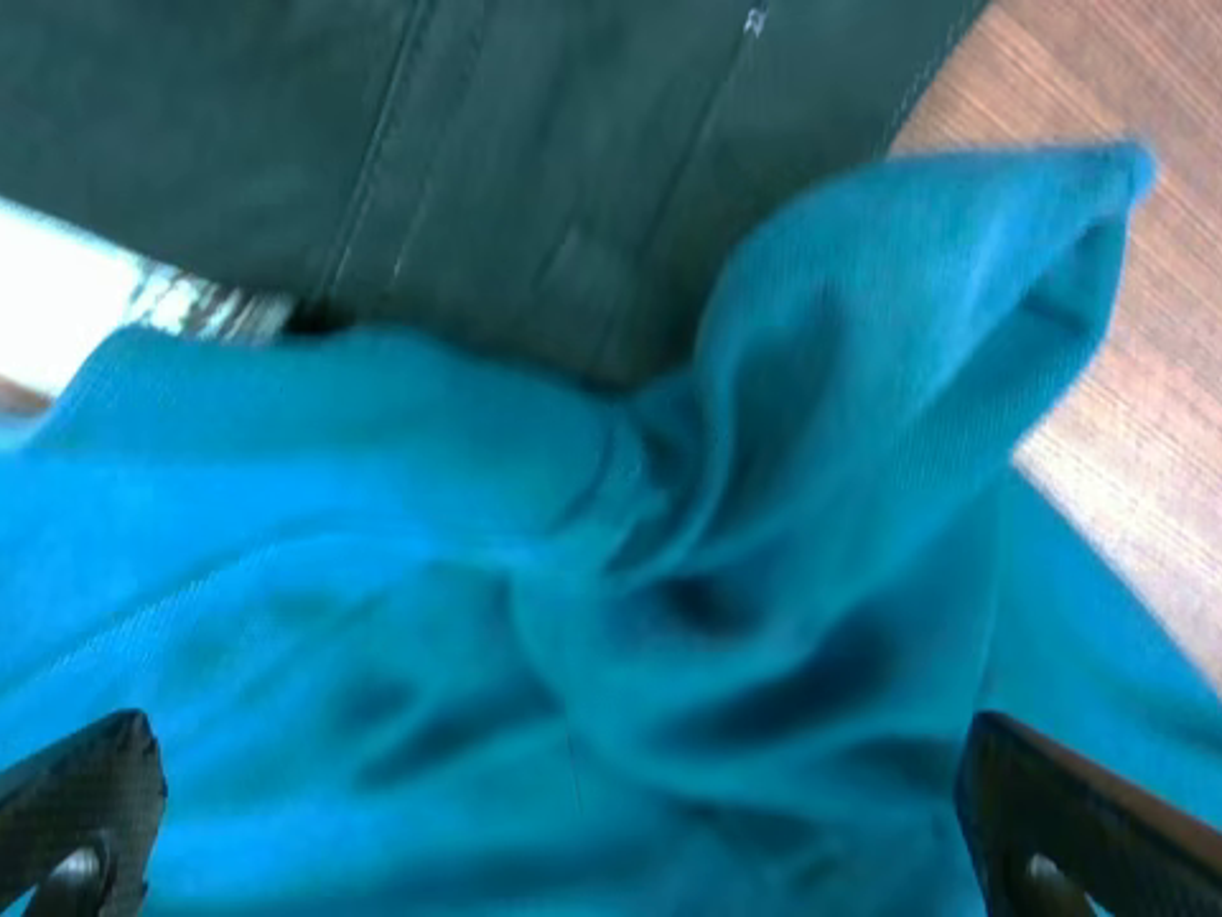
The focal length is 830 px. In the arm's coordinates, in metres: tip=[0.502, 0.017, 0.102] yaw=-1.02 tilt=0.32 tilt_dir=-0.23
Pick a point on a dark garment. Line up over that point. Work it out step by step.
Dark garment: at (490, 169)
Spot straight below the gripper: (469, 519)
Gap right in the image ≈ -0.001 m
Gap up in the image ≈ 0.069 m
Image right, in the arm's axes = (cos(yaw), sin(yaw)) = (cos(-1.02), sin(-1.02)) = (0.523, -0.852)
Image up, in the arm's axes = (-sin(yaw), cos(yaw)) = (0.852, 0.523)
Move = gap right × image right + gap up × image up = -0.001 × (0.523, -0.852) + 0.069 × (0.852, 0.523) = (0.058, 0.037) m
Target = tip + move = (0.502, 0.017) + (0.058, 0.037) = (0.560, 0.054) m
Length of the move = √(0.058² + 0.037²) = 0.069 m
Lined up before moving (within 0.02 m)? 0.069 ≥ 0.02, so no
